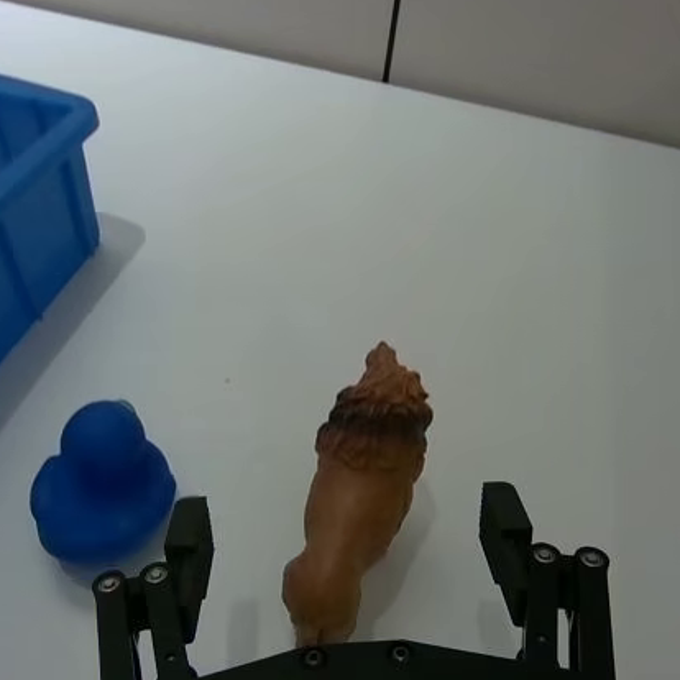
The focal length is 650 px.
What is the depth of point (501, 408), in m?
0.283
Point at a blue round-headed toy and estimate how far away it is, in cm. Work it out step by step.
Pixel: (102, 495)
Opposite edges: (37, 526), (157, 448)
Apparent span = √((157 − 37)² + (526 − 448)²) = 143 px
Physical span ≈ 4.4 cm
Distance = focal length × physical span / apparent span = 650 × 4.4 / 143 = 20.0 cm
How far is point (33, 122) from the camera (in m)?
0.283
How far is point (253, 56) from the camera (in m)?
0.469
